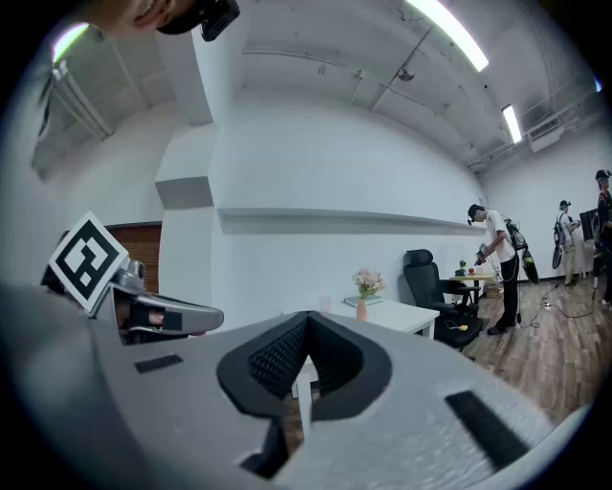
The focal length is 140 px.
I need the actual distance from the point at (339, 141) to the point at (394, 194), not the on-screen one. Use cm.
about 76.9 cm
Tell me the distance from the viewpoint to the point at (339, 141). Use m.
about 1.260 m
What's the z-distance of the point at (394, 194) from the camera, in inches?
about 50.8 in
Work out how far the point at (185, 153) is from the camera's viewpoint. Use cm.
about 72.5 cm
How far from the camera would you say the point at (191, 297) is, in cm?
about 73.2 cm
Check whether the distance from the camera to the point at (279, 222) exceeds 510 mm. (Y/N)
Y
